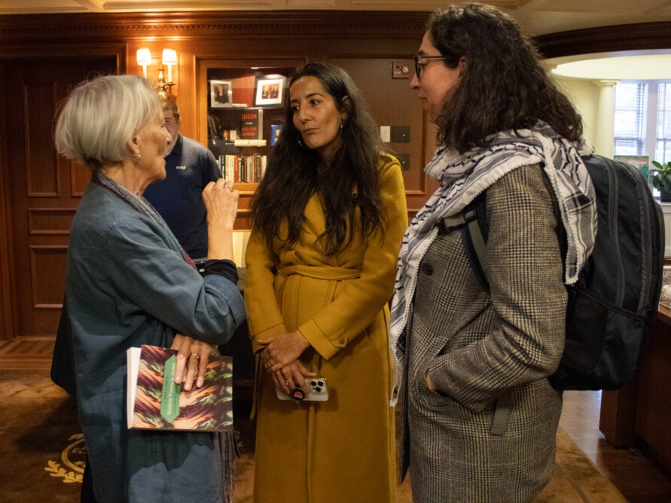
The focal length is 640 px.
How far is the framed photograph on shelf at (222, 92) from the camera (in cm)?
526.6
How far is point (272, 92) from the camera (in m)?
5.270
